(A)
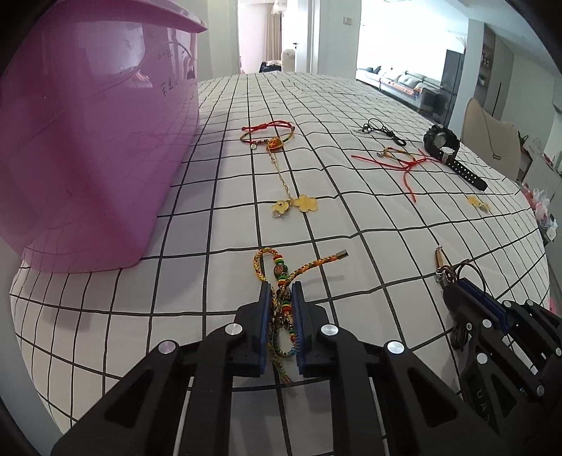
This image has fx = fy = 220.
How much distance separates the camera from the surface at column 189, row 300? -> ~123 millimetres
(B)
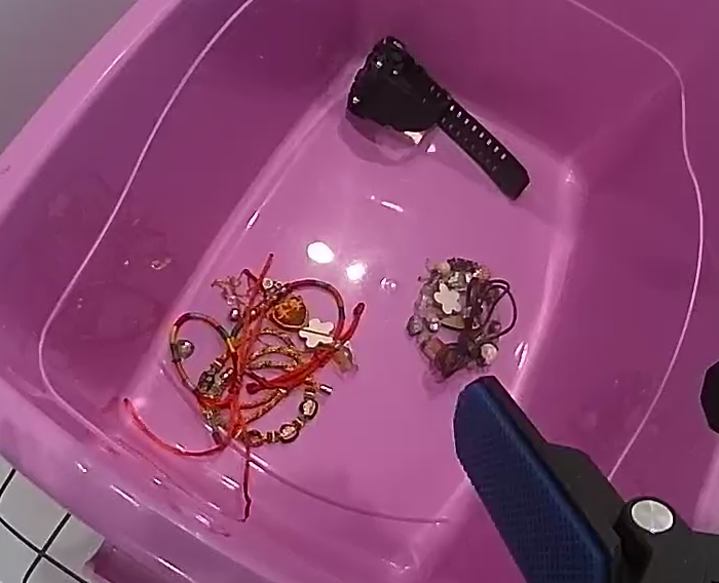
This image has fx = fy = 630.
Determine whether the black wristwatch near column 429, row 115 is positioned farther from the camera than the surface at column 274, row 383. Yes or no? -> yes
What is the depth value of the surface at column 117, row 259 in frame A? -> ~124 millimetres
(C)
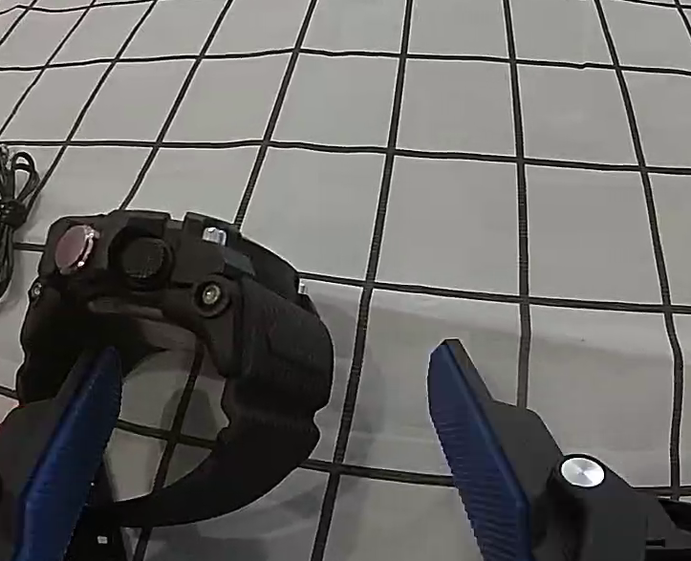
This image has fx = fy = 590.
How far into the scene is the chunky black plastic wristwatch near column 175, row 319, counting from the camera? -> ~99 millimetres
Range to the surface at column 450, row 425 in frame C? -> ~109 millimetres
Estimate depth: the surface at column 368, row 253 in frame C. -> ~155 millimetres
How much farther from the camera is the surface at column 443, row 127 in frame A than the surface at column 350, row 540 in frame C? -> 126 millimetres
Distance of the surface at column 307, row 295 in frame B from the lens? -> ~360 millimetres
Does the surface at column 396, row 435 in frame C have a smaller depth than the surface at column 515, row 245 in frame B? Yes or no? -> yes
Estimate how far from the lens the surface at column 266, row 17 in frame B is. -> ~278 millimetres
